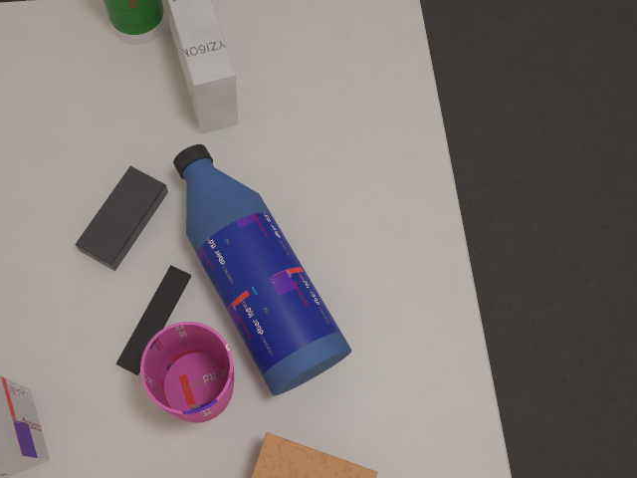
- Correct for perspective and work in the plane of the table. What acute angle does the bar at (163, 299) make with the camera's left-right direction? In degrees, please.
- 66 deg
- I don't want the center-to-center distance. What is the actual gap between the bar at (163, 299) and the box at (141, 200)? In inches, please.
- 1.5 in
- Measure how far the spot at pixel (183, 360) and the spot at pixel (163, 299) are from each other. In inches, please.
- 2.0 in
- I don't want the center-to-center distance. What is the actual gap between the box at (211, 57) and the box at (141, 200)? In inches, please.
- 2.4 in
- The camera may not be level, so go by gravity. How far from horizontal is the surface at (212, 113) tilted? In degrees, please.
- 90 deg
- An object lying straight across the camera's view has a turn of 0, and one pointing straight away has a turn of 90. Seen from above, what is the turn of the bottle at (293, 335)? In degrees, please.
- 60 deg
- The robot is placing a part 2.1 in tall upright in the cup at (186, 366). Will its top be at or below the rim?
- yes
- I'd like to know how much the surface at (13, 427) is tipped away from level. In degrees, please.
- 90 deg
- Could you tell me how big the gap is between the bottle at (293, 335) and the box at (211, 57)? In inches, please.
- 1.3 in
